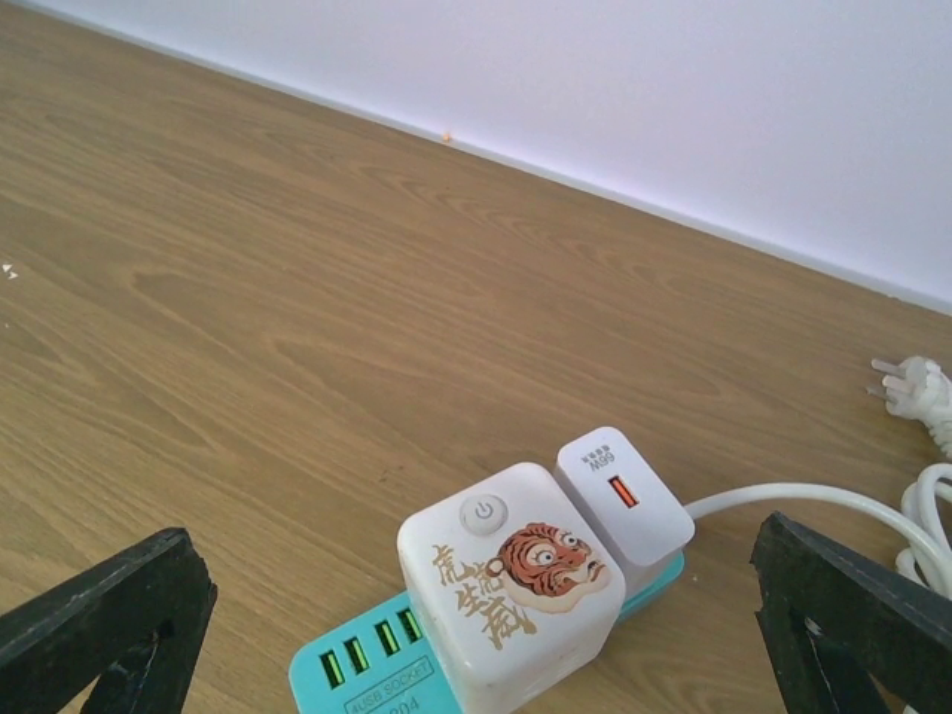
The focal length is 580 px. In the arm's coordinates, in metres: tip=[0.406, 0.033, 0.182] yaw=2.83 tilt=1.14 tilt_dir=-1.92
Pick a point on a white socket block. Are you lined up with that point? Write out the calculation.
White socket block: pixel (513, 586)
Going straight down, the gripper lands at: (463, 665)
Gap right in the image ≈ 0.014 m
Gap up in the image ≈ 0.020 m
Image right, in the arm's axes = (cos(yaw), sin(yaw)) = (cos(2.83), sin(2.83)) = (-0.952, 0.307)
Image up, in the arm's axes = (-sin(yaw), cos(yaw)) = (-0.307, -0.952)
Move = gap right · image right + gap up · image up = 0.014 · (-0.952, 0.307) + 0.020 · (-0.307, -0.952) = (-0.019, -0.015) m
New position = tip + move = (0.406, 0.033) + (-0.019, -0.015) = (0.387, 0.018) m
Length of the move = √((-0.019)² + (-0.015)²) = 0.024 m
Lined up (within 0.02 m)? 0.024 ≥ 0.02, so no
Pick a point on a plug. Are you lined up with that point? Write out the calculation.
Plug: pixel (643, 524)
Going straight down, the gripper lands at: (463, 665)
Gap right in the image ≈ 0.060 m
Gap up in the image ≈ 0.045 m
Image right, in the arm's axes = (cos(yaw), sin(yaw)) = (cos(2.83), sin(2.83)) = (-0.952, 0.307)
Image up, in the arm's axes = (-sin(yaw), cos(yaw)) = (-0.307, -0.952)
Move = gap right · image right + gap up · image up = 0.060 · (-0.952, 0.307) + 0.045 · (-0.307, -0.952) = (-0.071, -0.024) m
New position = tip + move = (0.406, 0.033) + (-0.071, -0.024) = (0.335, 0.009) m
Length of the move = √((-0.071)² + (-0.024)²) = 0.075 m
Lined up (within 0.02 m)? 0.075 ≥ 0.02, so no
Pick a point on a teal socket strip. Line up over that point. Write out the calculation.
Teal socket strip: pixel (375, 665)
Going straight down, the gripper lands at: (463, 665)
Gap right in the image ≈ -0.030 m
Gap up in the image ≈ 0.011 m
Image right, in the arm's axes = (cos(yaw), sin(yaw)) = (cos(2.83), sin(2.83)) = (-0.952, 0.307)
Image up, in the arm's axes = (-sin(yaw), cos(yaw)) = (-0.307, -0.952)
Move = gap right · image right + gap up · image up = -0.030 · (-0.952, 0.307) + 0.011 · (-0.307, -0.952) = (0.025, -0.020) m
New position = tip + move = (0.406, 0.033) + (0.025, -0.020) = (0.431, 0.013) m
Length of the move = √(0.025² + (-0.020)²) = 0.032 m
Lined up already (within 0.02 m)? 0.032 ≥ 0.02, so no
